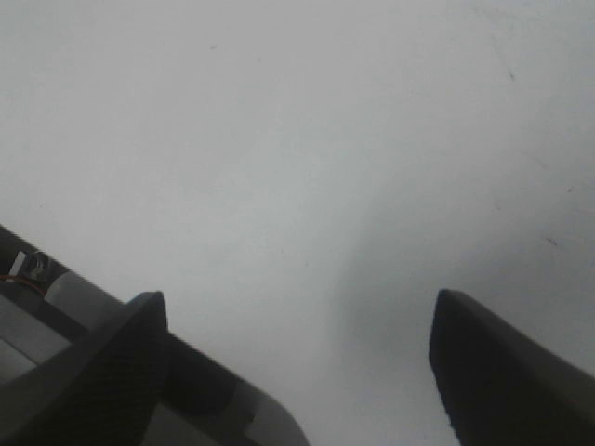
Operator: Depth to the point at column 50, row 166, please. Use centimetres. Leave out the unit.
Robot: 28.2
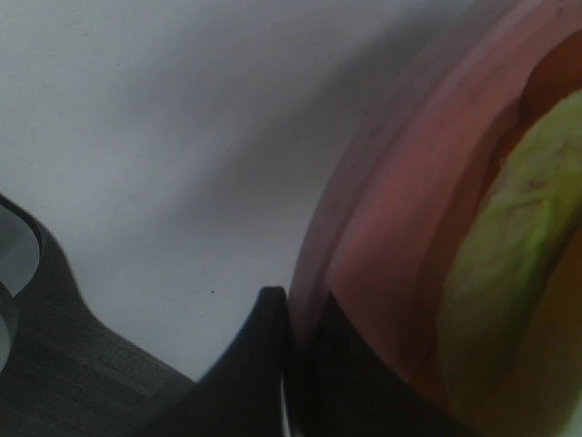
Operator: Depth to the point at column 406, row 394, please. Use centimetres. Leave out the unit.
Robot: 7.0
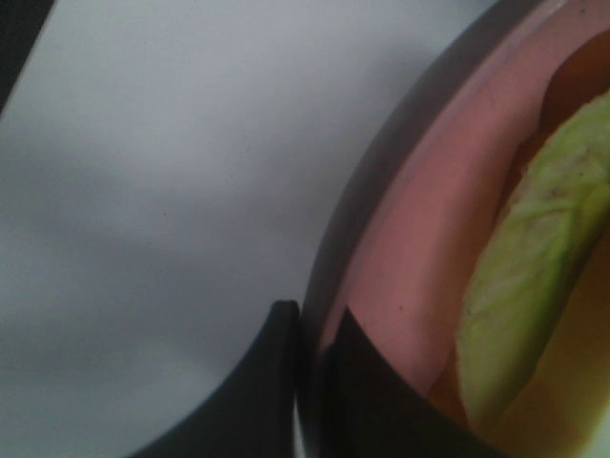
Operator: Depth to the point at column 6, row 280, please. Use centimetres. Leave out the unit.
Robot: 19.7
